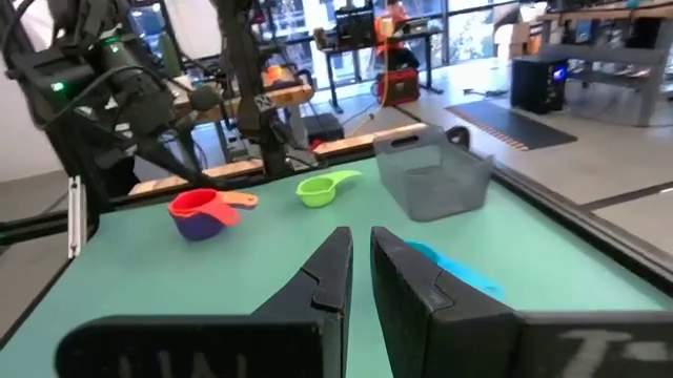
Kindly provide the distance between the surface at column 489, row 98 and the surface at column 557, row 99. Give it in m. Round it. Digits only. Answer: 0.50
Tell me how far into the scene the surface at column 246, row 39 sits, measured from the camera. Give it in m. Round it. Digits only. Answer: 0.56
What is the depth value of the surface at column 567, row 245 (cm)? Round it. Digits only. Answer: 37
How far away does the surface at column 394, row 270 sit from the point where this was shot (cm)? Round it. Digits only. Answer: 8
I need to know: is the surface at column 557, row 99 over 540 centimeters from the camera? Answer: no
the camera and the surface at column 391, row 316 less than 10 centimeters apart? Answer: yes
